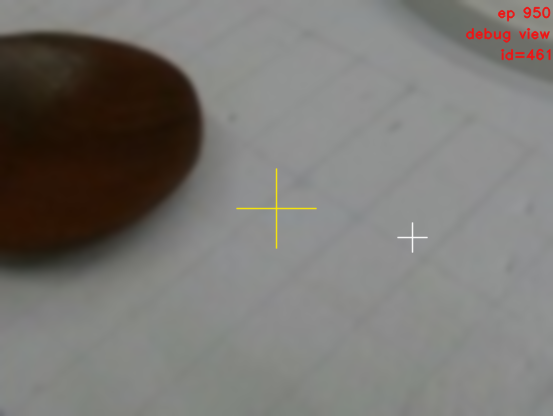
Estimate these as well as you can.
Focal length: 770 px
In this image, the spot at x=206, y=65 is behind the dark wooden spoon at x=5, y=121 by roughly 30mm.
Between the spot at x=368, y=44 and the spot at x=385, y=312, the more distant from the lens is the spot at x=368, y=44.
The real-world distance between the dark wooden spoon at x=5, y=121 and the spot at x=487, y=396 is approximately 137mm.
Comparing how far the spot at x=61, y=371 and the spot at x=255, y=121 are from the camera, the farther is the spot at x=255, y=121.
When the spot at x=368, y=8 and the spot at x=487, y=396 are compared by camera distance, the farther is the spot at x=368, y=8.
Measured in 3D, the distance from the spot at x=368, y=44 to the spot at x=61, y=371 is 133mm.
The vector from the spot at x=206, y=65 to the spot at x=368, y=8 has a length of 56mm.
